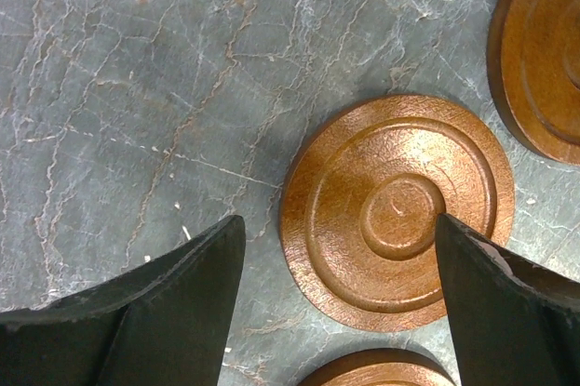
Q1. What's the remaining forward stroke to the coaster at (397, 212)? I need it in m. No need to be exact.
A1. 0.02 m more.

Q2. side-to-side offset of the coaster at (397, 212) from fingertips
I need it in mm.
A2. Estimate: 26 mm right.

